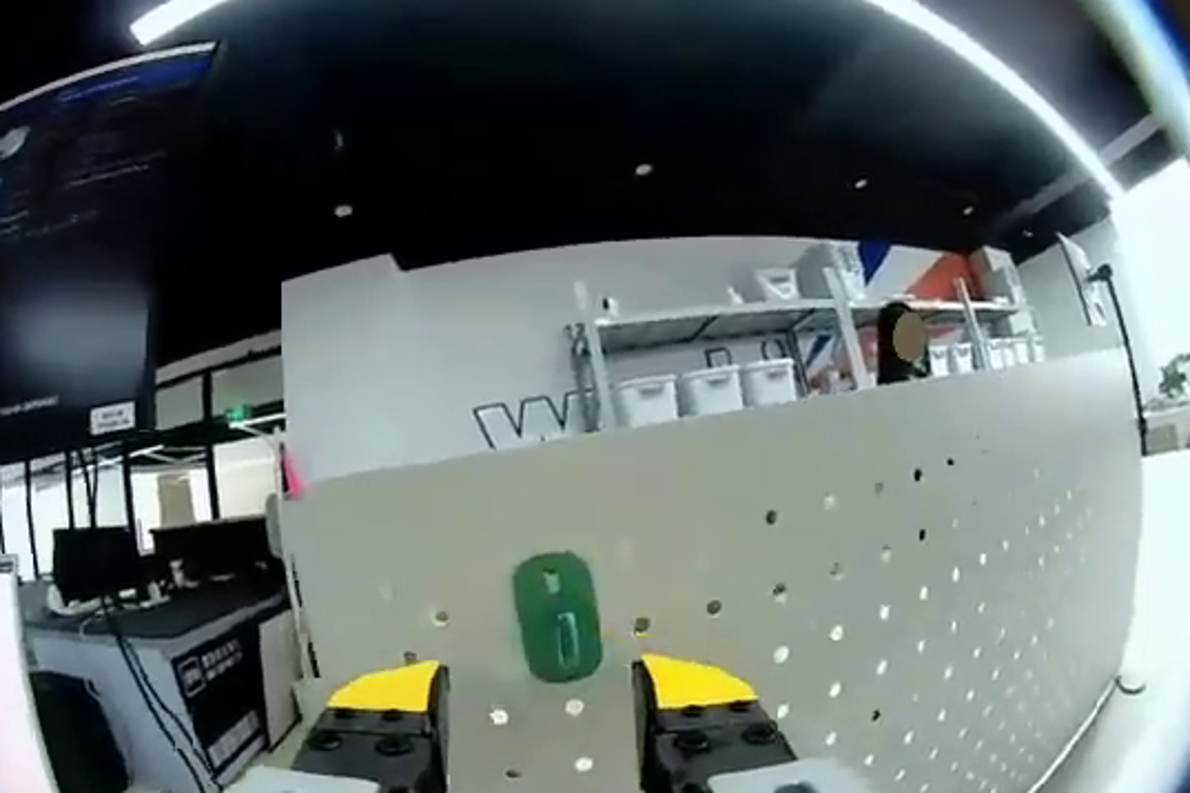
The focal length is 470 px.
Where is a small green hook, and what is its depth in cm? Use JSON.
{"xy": [557, 616], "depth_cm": 14.1}
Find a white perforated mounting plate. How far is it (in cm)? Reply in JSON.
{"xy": [863, 563], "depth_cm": 14.2}
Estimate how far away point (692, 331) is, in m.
2.46
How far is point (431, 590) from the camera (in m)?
0.14
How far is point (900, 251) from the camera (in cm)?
296.1
